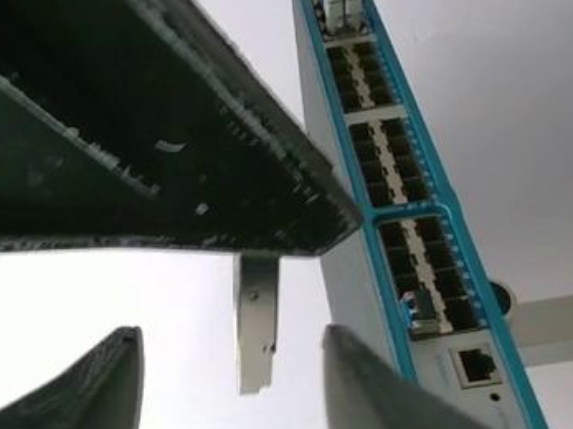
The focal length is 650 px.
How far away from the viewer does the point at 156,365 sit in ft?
2.12

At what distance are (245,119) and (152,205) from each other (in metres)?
0.02

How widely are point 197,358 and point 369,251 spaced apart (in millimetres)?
424

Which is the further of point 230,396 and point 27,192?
point 230,396

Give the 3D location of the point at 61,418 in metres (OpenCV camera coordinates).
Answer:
(-0.032, 0.029, 0.087)

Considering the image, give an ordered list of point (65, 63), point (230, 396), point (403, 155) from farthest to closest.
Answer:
point (230, 396) → point (403, 155) → point (65, 63)

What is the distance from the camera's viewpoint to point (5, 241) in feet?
0.36

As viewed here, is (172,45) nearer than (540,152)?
Yes

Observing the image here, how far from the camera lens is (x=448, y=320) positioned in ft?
0.80

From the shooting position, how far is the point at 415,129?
1.039ft

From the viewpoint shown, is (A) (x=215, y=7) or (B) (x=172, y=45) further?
(A) (x=215, y=7)

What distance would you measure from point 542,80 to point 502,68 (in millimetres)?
40

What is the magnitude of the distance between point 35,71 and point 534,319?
13.68 inches

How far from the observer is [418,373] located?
0.23m

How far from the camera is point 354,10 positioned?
0.37 meters

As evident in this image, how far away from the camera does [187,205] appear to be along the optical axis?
11.6cm

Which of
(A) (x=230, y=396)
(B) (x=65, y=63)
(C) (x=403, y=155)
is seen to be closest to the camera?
(B) (x=65, y=63)

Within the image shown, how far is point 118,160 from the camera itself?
10.7cm

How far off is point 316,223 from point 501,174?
1.902 ft

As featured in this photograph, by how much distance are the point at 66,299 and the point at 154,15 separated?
601mm

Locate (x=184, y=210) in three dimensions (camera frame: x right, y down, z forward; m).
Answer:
(-0.019, -0.001, 0.117)

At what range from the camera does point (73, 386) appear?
0.329 ft

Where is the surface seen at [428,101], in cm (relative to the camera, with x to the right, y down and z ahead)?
(13.9, -11.1, 66.4)
